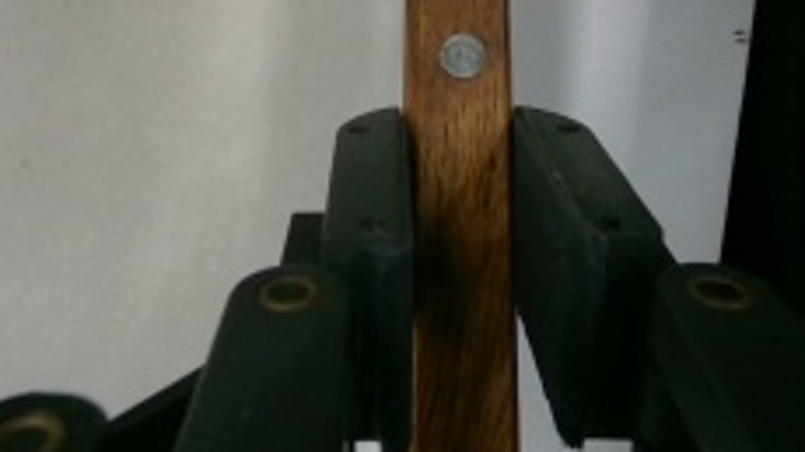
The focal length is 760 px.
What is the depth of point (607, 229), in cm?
7.1
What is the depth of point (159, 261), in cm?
15.7
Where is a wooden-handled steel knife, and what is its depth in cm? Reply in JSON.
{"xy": [460, 155], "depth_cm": 8.8}
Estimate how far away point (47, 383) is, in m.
0.16
